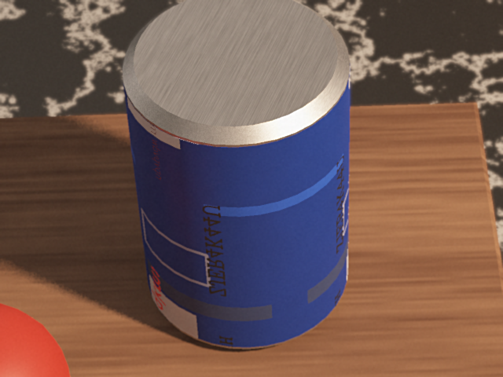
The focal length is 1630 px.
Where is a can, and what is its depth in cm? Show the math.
Position in the image: (241, 166)
Edge pixels: (134, 174), (348, 174)
Span in pixels = 348 - 134 = 214 px
Physical span ≈ 7.2 cm
Distance = focal length × physical span / span in pixels = 1630 × 7.2 / 214 = 54.8 cm
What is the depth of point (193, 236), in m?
0.538
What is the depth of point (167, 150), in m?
0.514
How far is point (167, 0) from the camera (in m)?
1.687
